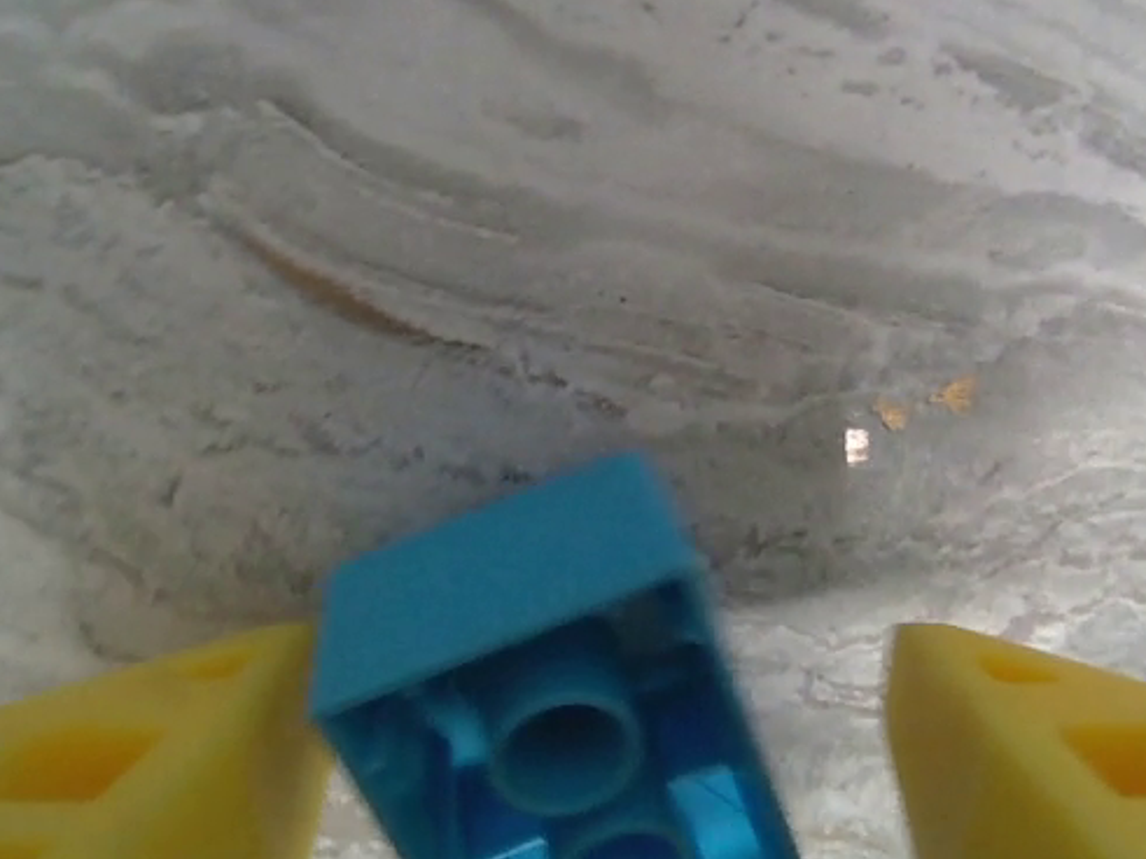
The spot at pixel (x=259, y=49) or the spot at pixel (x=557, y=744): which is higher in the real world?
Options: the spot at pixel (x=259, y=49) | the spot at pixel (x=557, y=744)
the spot at pixel (x=557, y=744)

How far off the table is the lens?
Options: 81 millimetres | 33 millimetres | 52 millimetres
81 millimetres

